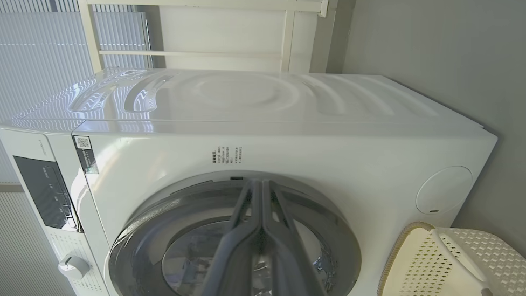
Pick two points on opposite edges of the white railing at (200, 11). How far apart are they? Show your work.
Real size: about 94.2 cm
Opposite edges: (80, 11), (326, 11)
Size in pixels = 326 - 80 = 246 px
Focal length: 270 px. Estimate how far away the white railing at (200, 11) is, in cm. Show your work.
Distance from the camera = focal length * real size / size in pixels = 270 * 94.2 / 246 = 103.4 cm
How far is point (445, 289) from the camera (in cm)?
54.2
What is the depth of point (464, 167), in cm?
44.3
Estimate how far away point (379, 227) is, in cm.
50.7
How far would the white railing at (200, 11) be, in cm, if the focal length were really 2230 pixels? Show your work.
Distance from the camera = focal length * real size / size in pixels = 2230 * 94.2 / 246 = 853.9 cm
